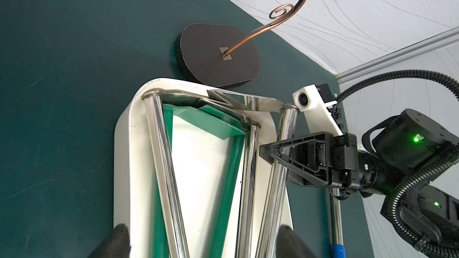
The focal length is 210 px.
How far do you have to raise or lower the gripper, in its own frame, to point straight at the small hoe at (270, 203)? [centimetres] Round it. down: 12 cm
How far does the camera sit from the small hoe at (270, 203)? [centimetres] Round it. about 26 cm
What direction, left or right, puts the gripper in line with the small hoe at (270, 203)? right
